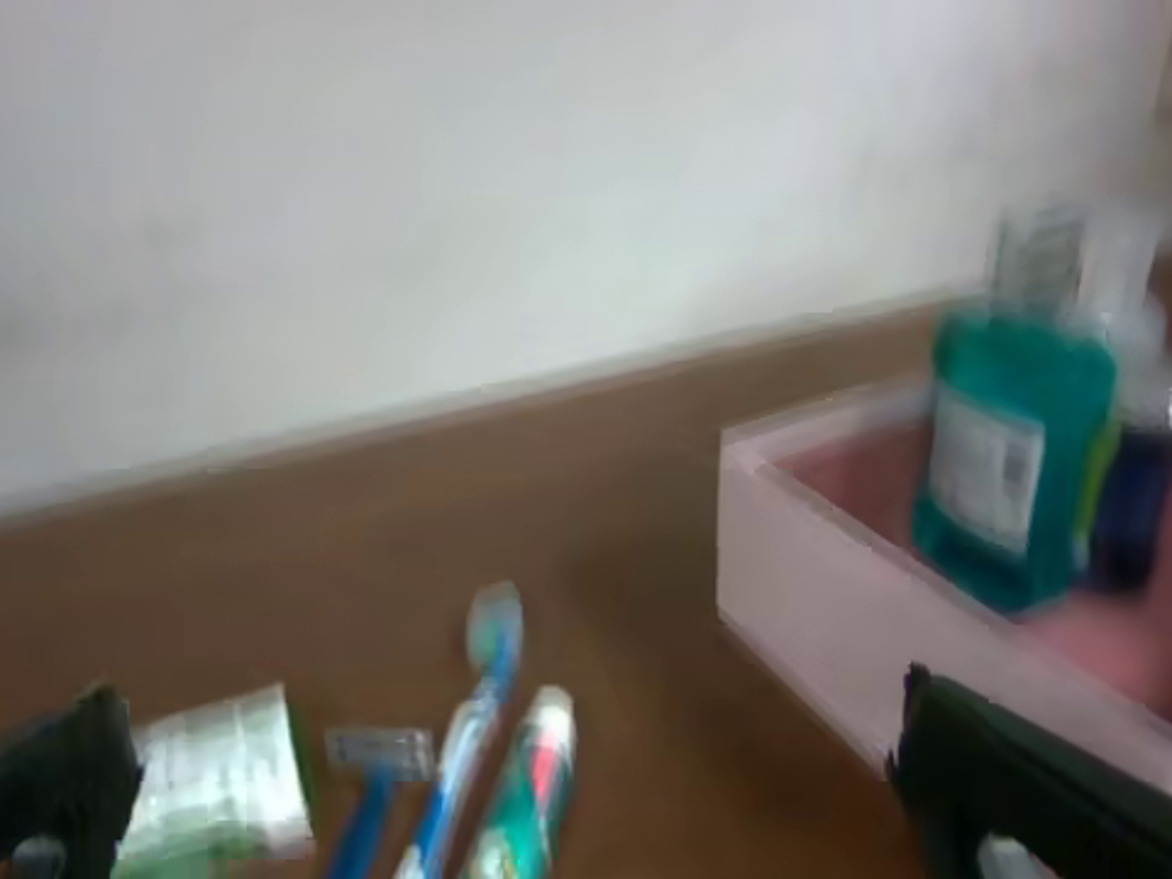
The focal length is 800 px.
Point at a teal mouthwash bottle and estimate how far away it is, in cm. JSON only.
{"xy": [1021, 369], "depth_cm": 31.8}
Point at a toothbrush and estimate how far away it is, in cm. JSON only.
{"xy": [496, 626], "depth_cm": 38.0}
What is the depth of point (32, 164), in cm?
49.8
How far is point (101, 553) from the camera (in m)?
0.514
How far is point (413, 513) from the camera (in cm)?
51.1
